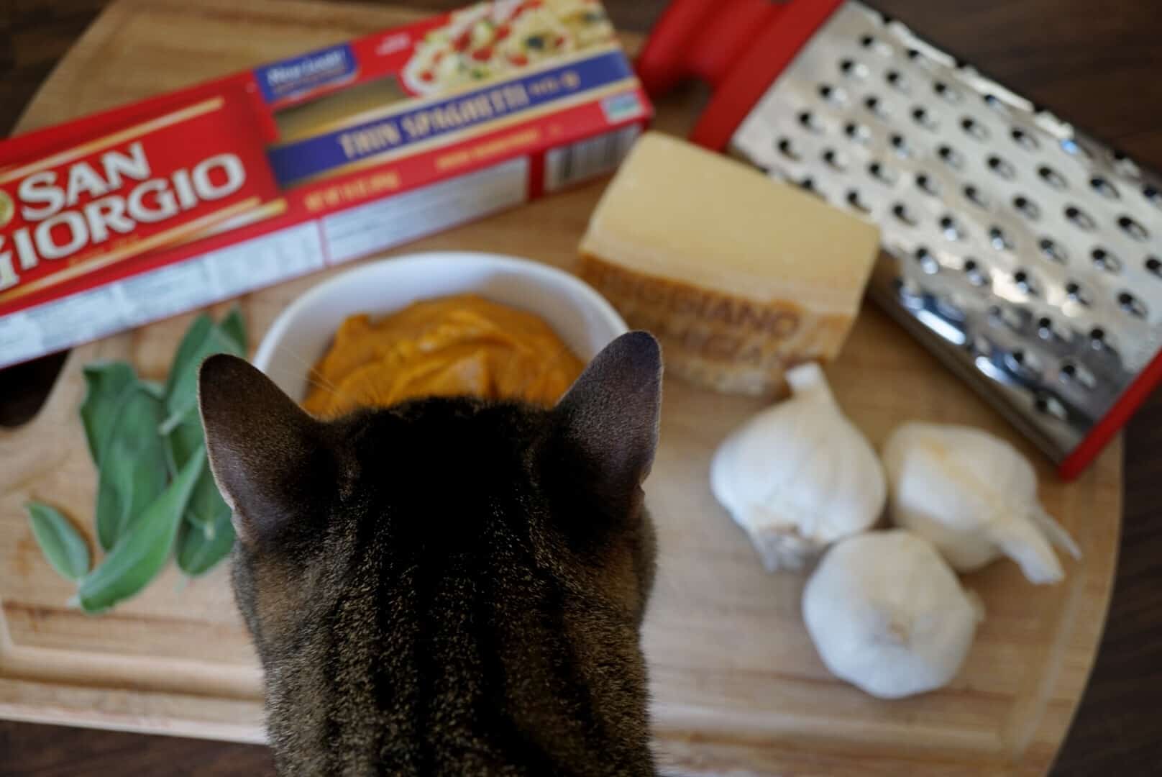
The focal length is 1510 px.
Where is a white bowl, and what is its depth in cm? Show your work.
Position in the image: (429, 283)
Endpoints: (275, 321), (603, 297)
Apparent size = sqrt((603 - 275)^2 + (321 - 297)^2) = 329 px
True size ≈ 10.9 cm
Distance = focal length * true size / apparent size = 1510 * 10.9 / 329 = 50.0 cm
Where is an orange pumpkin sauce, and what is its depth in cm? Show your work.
Position in the image: (443, 357)
Endpoints: (315, 367), (566, 348)
Apparent size = sqrt((566 - 315)^2 + (367 - 348)^2) = 252 px
True size ≈ 8.1 cm
Distance = focal length * true size / apparent size = 1510 * 8.1 / 252 = 48.5 cm
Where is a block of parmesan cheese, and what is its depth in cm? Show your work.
Position in the image: (725, 264)
Endpoints: (600, 203), (851, 324)
Apparent size = sqrt((851 - 600)^2 + (324 - 203)^2) = 279 px
True size ≈ 9.5 cm
Distance = focal length * true size / apparent size = 1510 * 9.5 / 279 = 51.4 cm
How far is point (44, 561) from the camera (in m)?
0.504
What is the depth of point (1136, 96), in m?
0.657
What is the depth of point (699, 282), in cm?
51.1
